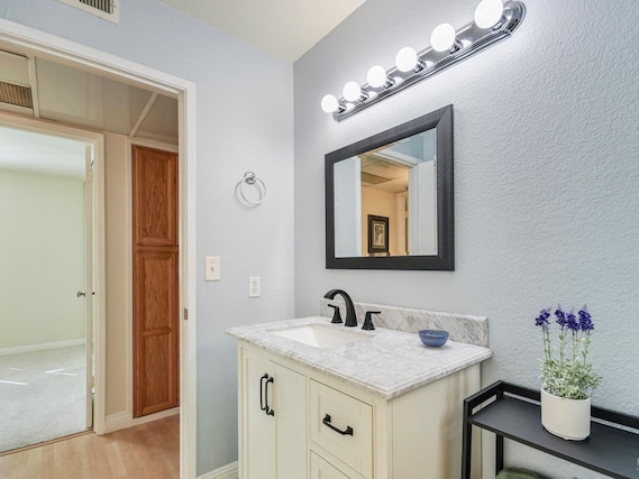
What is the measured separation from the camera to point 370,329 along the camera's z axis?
150 centimetres

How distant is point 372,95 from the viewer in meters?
1.57

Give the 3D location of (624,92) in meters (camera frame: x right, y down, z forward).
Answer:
(0.83, -0.40, 0.92)

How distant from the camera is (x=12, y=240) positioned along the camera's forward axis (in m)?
4.05

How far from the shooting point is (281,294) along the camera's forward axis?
6.67 ft

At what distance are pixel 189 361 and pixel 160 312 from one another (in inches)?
45.0

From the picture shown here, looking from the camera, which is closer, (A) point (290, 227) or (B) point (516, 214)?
(B) point (516, 214)

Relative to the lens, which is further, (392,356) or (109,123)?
(109,123)

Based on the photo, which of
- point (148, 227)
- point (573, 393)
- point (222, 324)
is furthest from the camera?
point (148, 227)

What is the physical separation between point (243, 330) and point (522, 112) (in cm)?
137

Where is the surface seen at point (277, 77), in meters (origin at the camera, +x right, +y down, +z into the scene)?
(-0.26, -0.99, 2.07)

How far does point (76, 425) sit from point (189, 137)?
228 centimetres

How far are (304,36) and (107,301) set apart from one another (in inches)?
87.0

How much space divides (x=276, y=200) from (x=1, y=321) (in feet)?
14.0

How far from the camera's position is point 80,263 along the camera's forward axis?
14.8 feet

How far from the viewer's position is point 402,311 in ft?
4.78

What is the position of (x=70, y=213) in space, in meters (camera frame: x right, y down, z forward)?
(-3.32, -0.34, 4.47)

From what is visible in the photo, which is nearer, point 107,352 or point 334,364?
point 334,364

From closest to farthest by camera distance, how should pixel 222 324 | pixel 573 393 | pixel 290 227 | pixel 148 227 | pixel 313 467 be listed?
pixel 573 393, pixel 313 467, pixel 222 324, pixel 290 227, pixel 148 227

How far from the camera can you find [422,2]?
1425 mm

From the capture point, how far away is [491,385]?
44.2 inches

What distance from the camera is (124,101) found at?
2029 millimetres

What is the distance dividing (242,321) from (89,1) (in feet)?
5.29
